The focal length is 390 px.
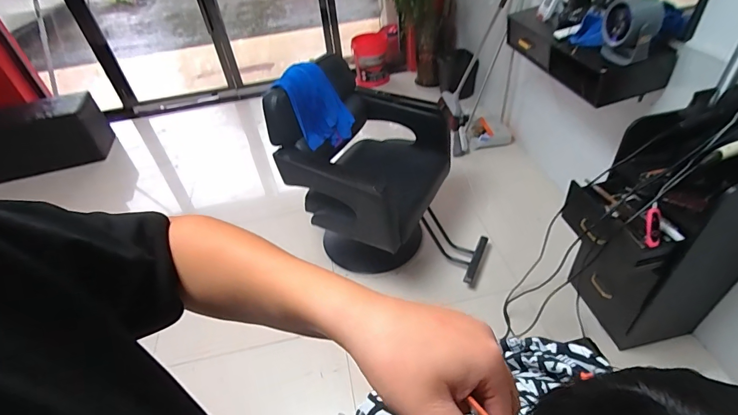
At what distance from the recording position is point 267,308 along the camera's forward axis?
0.956 ft

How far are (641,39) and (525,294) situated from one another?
2.926ft

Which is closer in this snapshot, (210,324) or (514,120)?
(210,324)

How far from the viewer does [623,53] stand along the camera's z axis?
1214 mm

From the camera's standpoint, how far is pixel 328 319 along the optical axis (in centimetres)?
24.6

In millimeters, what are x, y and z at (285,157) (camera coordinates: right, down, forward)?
(-301, -180, 1406)

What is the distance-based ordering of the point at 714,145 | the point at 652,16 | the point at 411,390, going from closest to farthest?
1. the point at 411,390
2. the point at 714,145
3. the point at 652,16

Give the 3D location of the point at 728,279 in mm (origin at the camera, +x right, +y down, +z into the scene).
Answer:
(1122, 225, 1212)

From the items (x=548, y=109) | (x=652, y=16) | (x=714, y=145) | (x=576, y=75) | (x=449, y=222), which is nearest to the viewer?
(x=714, y=145)

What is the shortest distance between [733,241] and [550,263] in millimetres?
478

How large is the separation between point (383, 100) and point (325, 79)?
0.33m

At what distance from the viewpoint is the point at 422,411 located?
0.697 feet

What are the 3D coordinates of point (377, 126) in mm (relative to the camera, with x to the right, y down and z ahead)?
(38, -374, 1791)

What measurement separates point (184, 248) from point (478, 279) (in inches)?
58.73

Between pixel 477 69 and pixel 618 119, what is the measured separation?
832 millimetres

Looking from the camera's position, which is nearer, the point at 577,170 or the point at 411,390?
the point at 411,390

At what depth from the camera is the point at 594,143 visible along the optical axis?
2.22 m

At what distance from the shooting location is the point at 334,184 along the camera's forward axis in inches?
53.90

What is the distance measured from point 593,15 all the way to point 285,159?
1229 millimetres

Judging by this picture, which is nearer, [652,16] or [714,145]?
[714,145]

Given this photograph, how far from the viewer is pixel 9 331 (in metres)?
0.19

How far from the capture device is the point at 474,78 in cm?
249.1

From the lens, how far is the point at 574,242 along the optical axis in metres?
1.22
